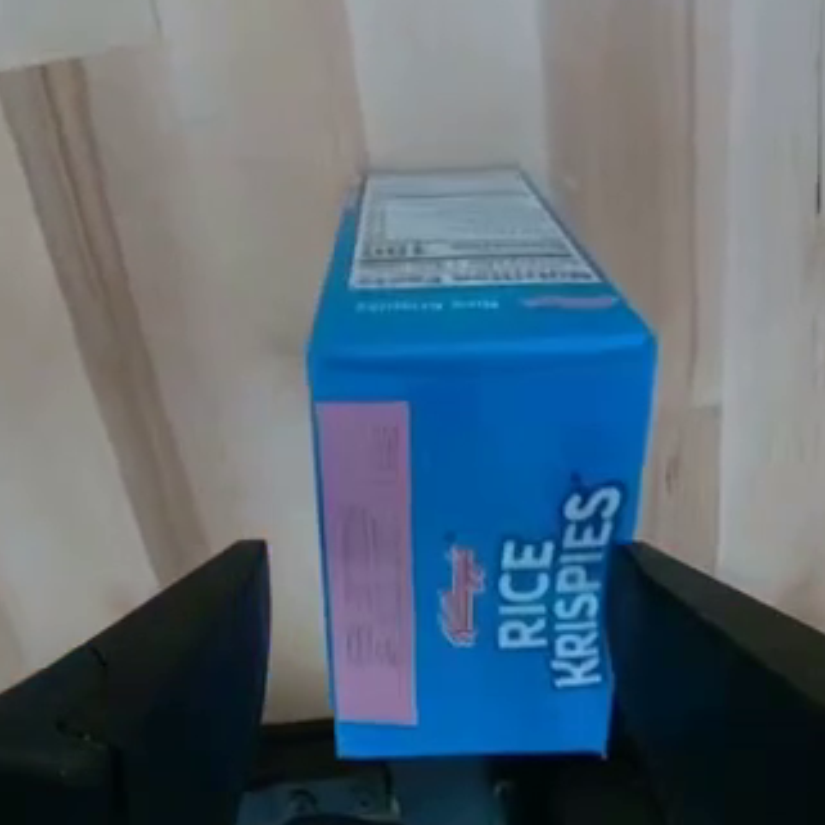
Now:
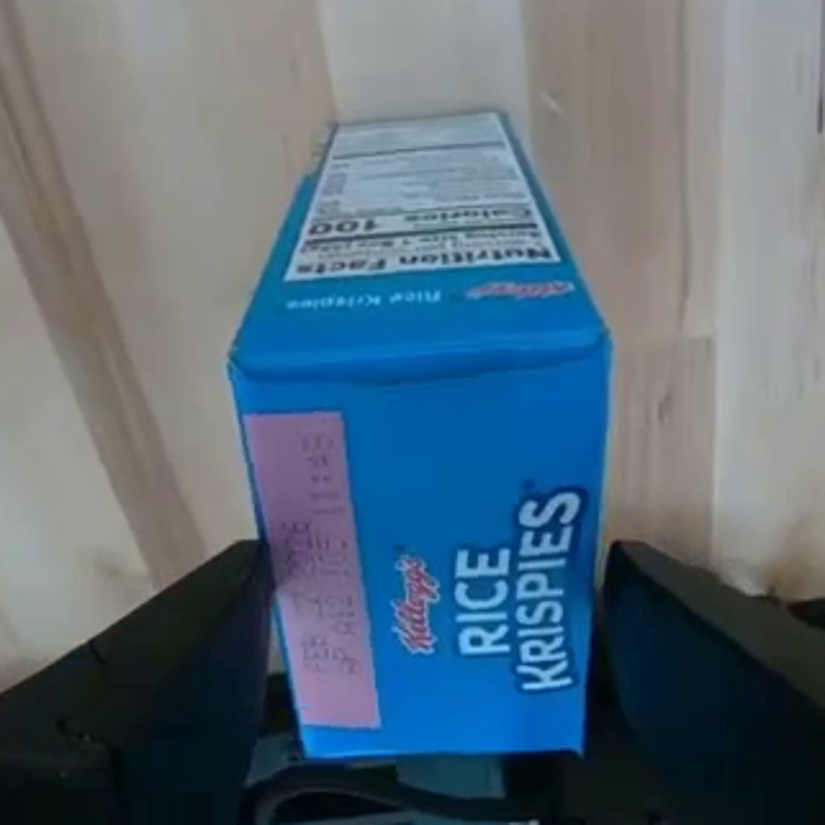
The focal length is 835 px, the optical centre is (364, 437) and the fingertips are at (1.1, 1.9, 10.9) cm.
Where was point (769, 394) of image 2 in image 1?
[772, 459]
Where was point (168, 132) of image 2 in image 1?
[213, 189]
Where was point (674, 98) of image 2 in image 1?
[683, 178]
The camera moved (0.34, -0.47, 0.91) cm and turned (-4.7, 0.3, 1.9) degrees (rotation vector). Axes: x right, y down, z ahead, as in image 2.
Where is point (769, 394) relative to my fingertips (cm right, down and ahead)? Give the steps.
Same point in image 1: (772, 459)
Lens distortion: small
Corrected for the turn = (772, 459) rotated by (4.7, -0.3, -1.9) degrees = (767, 377)
Disparity in y = 377 − 394 = -17 px
Pixels from centre = 377 − 437 = -60 px
Depth = (focal length × move down − pixels from centre × move ahead) / disparity = (835 × (-0.47) − (-60) × 0.91) / (-17) = (-392.45 − (-54.6)) / (-17) = -337.85 / (-17) = 19.9 cm
Right of the camera = (x − centre x) × depth / focal length = (769 − 364) × 19.9 / 835 = 9.7 cm
Down from the camera = (y − centre y) × depth / focal length = (394 − 437) × 19.9 / 835 = -1.0 cm
Offset = (right, down, depth) − fingertips = (9.7, -1.0, 19.9) − (1.1, 1.9, 10.9) = (8.6, -2.9, 9.0) cm
Between the fingers? no
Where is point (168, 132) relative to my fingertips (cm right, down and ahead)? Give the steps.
Same point in image 1: (213, 189)
Lens distortion: small
Corrected for the turn = (213, 189) rotated by (4.7, -0.3, -1.9) degrees = (195, 118)
Disparity in x = 195 − 168 = 27 px
Pixels from centre = 195 − 364 = -169 px
Depth = (focal length × move right − pixels from centre × move ahead) / disparity = (835 × 0.34 − (-169) × 0.91) / 27 = (283.9 − (-153.79)) / 27 = 437.69 / 27 = 16.2 cm
Right of the camera = (x − centre x) × depth / focal length = (168 − 364) × 16.2 / 835 = -3.8 cm
Down from the camera = (y − centre y) × depth / focal length = (132 − 437) × 16.2 / 835 = -5.9 cm
Offset = (right, down, depth) − fingertips = (-3.8, -5.9, 16.2) − (1.1, 1.9, 10.9) = (-4.9, -7.8, 5.3) cm
Between the fingers? no
